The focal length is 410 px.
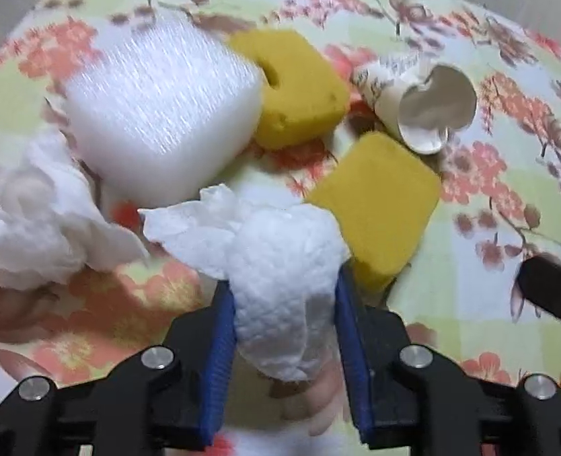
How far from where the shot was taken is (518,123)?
0.28 metres

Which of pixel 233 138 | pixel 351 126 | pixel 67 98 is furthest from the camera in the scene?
pixel 351 126

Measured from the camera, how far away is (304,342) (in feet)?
0.40

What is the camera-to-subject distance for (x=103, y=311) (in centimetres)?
15.6

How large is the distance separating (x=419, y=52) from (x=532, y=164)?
125 mm

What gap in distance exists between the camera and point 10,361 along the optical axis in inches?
5.35

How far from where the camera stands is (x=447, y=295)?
0.636 feet

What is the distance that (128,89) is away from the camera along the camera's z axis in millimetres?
148

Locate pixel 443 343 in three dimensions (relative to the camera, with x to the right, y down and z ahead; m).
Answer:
(0.076, 0.056, 0.181)

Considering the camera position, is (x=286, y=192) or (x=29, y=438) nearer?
(x=29, y=438)

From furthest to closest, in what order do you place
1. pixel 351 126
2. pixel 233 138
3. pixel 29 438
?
pixel 351 126
pixel 233 138
pixel 29 438

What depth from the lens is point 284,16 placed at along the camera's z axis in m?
0.28

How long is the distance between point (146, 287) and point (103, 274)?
20 mm

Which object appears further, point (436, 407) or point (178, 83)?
point (178, 83)

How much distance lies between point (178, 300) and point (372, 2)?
0.996ft

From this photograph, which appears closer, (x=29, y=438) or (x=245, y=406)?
(x=29, y=438)

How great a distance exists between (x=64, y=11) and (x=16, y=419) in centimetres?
27.6

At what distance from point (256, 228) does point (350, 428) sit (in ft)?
0.32

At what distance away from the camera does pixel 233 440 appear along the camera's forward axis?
0.473 ft

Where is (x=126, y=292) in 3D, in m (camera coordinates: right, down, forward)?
(-0.063, 0.028, 0.162)

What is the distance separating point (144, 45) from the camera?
0.529 feet

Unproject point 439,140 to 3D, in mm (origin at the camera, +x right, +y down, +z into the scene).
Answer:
(87, -46, 211)

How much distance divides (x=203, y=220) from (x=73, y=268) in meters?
0.06
